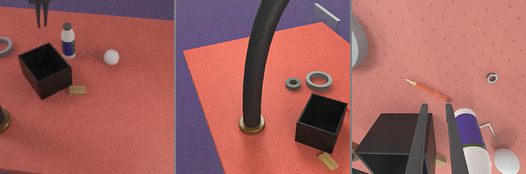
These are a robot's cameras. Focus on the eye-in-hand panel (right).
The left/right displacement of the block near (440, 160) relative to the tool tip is 0.01 metres right.
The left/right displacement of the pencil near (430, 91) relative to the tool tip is 0.01 metres left.
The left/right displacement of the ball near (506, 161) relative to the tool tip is 0.16 metres right.
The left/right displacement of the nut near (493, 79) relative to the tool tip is 0.10 metres right.
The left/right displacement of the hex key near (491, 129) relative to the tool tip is 0.13 metres right.
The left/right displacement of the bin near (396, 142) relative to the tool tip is 0.07 metres left.
